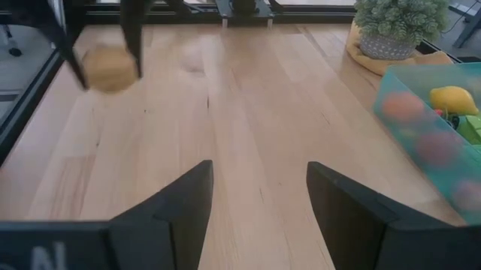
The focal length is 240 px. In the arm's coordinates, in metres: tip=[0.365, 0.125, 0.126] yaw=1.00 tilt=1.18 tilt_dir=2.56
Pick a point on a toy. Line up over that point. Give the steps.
Toy: pixel (449, 97)
Going straight down, the gripper lands: below the image
Offset right in the image ≈ 0.303 m
Offset up in the image ≈ 0.231 m
Image right, in the arm's axes = (cos(yaw), sin(yaw)) = (cos(1.00), sin(1.00)) = (0.540, 0.841)
Image up, in the arm's axes = (-sin(yaw), cos(yaw)) = (-0.841, 0.540)
Move = offset right · image right + offset up · image up = 0.303 · (0.540, 0.841) + 0.231 · (-0.841, 0.540) = (-0.031, 0.380) m
New position = tip + move = (0.365, 0.125) + (-0.031, 0.380) = (0.334, 0.505) m
Length of the move = √((-0.031)² + 0.380²) = 0.381 m
Already lined up (within 0.02 m)? 0.381 ≥ 0.02, so no
